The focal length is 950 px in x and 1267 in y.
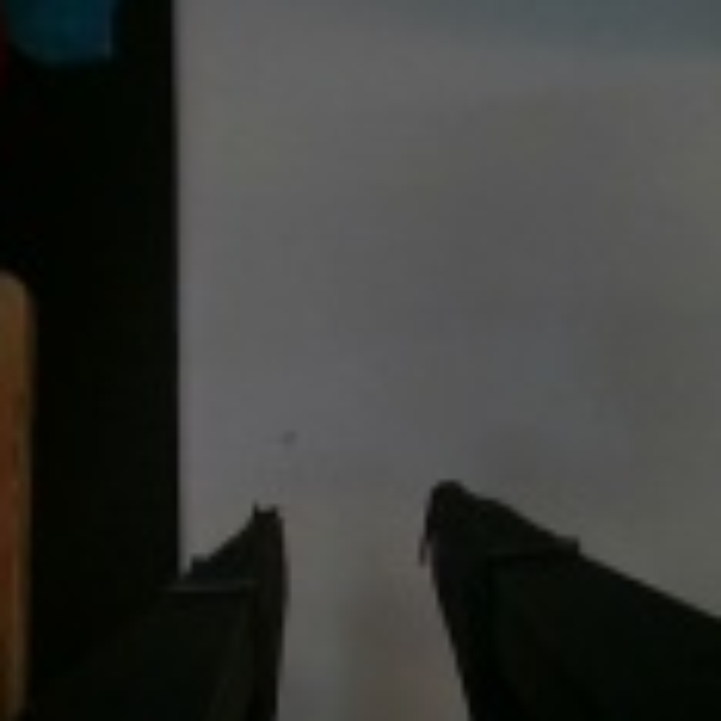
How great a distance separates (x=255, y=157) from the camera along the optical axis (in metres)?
0.192

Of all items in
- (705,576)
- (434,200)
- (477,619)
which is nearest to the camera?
(477,619)

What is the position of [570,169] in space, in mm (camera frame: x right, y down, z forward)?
(41, -28, 187)

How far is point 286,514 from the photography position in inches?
6.75

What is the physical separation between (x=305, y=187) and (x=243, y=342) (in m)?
0.027

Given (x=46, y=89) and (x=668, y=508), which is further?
(x=46, y=89)

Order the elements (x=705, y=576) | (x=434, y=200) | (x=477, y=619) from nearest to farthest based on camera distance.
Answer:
(x=477, y=619) → (x=705, y=576) → (x=434, y=200)

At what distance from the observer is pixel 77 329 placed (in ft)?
0.603

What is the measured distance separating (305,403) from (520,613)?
7.9 cm

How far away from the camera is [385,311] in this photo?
18.1 cm

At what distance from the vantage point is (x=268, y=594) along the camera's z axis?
12.6 cm

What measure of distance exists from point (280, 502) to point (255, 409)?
14 millimetres

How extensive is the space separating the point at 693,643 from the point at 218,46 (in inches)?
5.63

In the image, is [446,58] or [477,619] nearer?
[477,619]

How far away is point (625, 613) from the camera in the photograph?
0.326 feet

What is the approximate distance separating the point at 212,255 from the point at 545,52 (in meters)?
0.074

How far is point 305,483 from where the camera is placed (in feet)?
0.567

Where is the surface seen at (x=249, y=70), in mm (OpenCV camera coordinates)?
(-23, -45, 197)

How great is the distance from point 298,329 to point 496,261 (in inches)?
1.53

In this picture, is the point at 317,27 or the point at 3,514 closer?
the point at 3,514

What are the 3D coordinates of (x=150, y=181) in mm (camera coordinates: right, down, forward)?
(-42, -27, 192)

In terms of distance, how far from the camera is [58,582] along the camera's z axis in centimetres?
17.0

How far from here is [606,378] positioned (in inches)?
6.89
